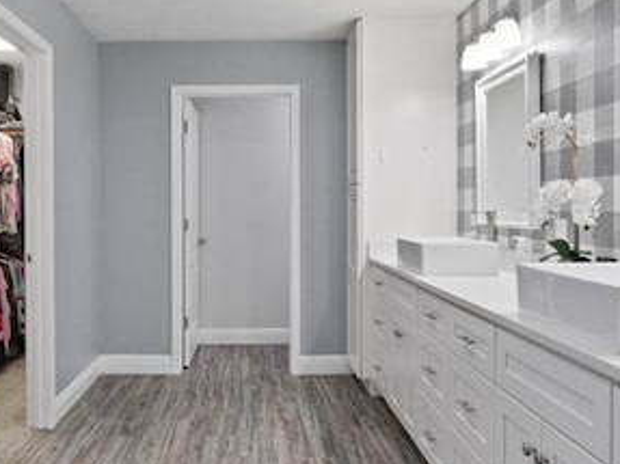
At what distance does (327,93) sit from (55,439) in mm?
2933

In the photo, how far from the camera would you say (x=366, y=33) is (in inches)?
165

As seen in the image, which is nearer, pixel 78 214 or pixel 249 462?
pixel 249 462

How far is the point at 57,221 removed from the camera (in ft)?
11.6

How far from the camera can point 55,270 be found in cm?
350

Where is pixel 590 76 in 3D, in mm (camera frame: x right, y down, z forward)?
(1082, -612, 2614)

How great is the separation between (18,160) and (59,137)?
1819 millimetres

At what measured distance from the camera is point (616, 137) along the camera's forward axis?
2440mm

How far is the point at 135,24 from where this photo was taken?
418 cm

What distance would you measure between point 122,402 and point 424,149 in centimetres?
252

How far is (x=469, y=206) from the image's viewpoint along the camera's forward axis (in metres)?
4.00

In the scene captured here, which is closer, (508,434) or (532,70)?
(508,434)

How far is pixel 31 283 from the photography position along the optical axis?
3.41 m

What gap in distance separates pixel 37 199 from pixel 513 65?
2.58 metres

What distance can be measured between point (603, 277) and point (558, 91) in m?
1.23

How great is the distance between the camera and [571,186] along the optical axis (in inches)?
90.5

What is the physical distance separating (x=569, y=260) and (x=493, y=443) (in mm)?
731

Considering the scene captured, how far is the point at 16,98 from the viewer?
5.27m

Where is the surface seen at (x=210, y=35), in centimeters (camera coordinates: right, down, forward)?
(-73, -142, 452)

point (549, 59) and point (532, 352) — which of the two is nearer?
point (532, 352)

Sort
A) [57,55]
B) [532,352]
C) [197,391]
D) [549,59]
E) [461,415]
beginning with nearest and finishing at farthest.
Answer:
[532,352]
[461,415]
[549,59]
[57,55]
[197,391]

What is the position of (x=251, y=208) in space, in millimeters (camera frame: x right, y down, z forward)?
(-553, -221, 5810)

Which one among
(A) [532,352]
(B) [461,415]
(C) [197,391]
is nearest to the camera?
(A) [532,352]
